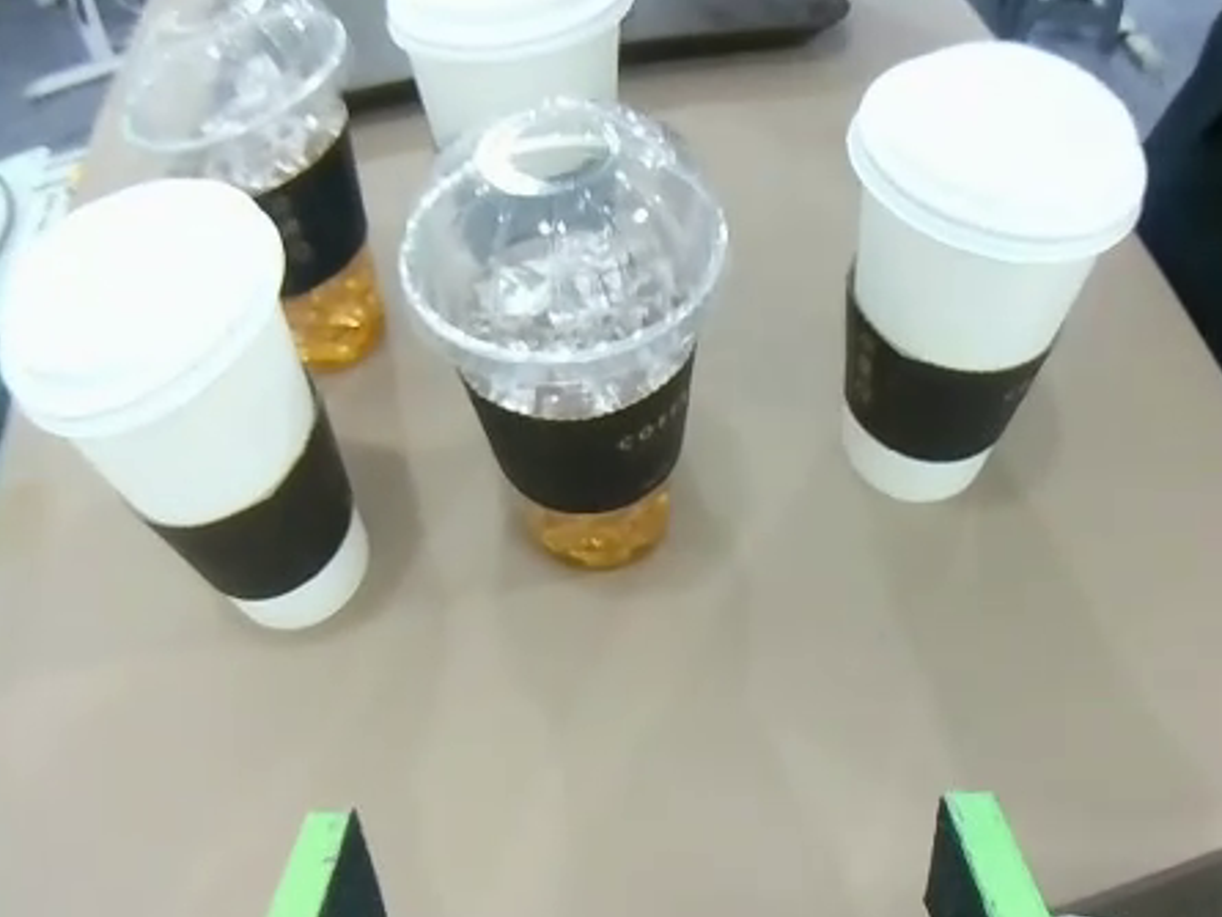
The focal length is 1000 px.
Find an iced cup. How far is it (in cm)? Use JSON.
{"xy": [567, 240], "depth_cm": 23.5}
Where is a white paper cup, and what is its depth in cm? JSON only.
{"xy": [998, 157], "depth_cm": 26.1}
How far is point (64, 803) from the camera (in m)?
0.308
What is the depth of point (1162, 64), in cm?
217.9
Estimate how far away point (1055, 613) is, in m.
0.376
